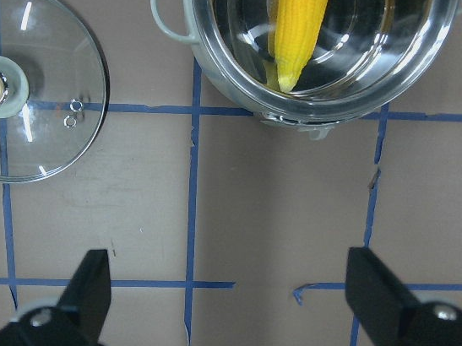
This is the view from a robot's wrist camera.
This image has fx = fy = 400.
<question>teleop check: sideways distance from claw to the pot located at (391,10)? Report lengths in millimetres. Return JSON. Positive means left.</question>
<answer>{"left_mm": -180}</answer>
<question>How far forward is the pot located at (391,10), measured from the fingertips along where the gripper points? Report lengths in millimetres. Return JSON.</question>
<answer>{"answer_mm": 283}</answer>
<question>In the wrist camera's image, what's the vertical gap between the pot located at (391,10) and the gripper's pointing direction? Report lengths in millimetres. Return JSON. Positive means up.</question>
<answer>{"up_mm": 141}</answer>
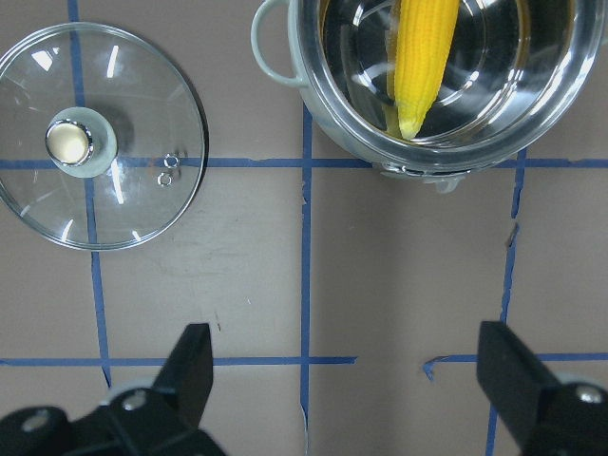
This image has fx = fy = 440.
<question>teleop check: sideways distance from claw to the pot located at (522,54)? Report lengths in millimetres. Return JSON. Positive means left.</question>
<answer>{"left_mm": -173}</answer>
<question>How far forward is the pot located at (522,54), measured from the fingertips along where the gripper points? Report lengths in millimetres. Return JSON.</question>
<answer>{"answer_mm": 279}</answer>
<question>In the wrist camera's image, what's the vertical gap between the corn located at (427,21) and the gripper's pointing direction? Report lengths in millimetres. Return JSON. Positive means up.</question>
<answer>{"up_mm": 162}</answer>
